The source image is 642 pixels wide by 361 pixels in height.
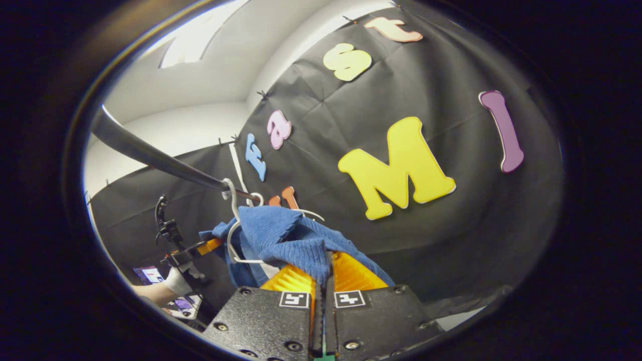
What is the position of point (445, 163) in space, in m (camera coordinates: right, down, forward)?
(0.357, -0.070, 0.363)

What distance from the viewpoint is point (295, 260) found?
0.338 feet

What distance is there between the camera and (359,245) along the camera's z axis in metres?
0.637

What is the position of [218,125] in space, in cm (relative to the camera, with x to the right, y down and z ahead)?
(-131.0, -83.9, 157.7)

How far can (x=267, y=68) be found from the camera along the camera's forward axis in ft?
4.311

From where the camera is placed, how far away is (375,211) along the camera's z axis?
55.9cm

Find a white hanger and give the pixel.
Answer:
[233, 225]

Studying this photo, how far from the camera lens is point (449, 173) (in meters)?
0.360

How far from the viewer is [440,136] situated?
13.91 inches

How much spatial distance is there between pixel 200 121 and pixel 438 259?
2.560m

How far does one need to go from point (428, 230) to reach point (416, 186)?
182mm

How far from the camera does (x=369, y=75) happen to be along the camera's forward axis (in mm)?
453

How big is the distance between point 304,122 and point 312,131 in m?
0.081

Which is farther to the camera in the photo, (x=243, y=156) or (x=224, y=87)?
(x=224, y=87)

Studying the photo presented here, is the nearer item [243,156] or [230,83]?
[243,156]

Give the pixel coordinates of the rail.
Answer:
(150, 155)

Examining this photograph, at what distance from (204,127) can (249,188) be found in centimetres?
125.7

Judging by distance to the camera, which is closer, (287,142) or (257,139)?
(287,142)

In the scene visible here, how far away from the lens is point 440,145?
1.186ft
